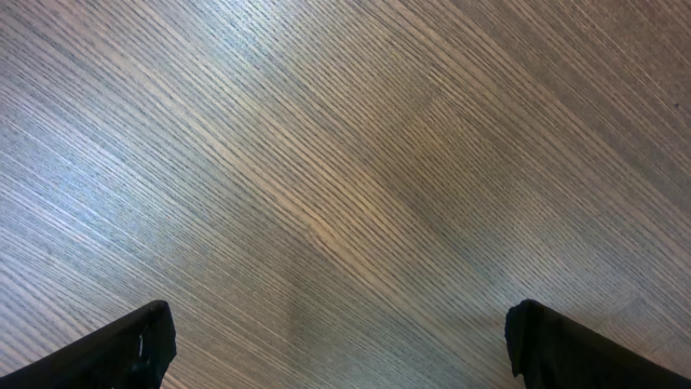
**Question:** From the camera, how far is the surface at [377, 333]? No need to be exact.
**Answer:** about 201 millimeters

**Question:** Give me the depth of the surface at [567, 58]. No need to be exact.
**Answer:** about 165 millimeters

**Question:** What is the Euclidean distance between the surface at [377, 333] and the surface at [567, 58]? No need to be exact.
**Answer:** about 172 millimeters

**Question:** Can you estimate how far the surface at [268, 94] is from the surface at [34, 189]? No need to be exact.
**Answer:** about 132 millimeters

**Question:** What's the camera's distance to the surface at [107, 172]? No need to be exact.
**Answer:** about 177 millimeters

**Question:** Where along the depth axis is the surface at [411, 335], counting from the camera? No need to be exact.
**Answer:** about 202 millimeters

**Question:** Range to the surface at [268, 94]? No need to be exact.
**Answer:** about 169 millimeters

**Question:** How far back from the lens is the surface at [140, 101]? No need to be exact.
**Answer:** about 169 millimeters

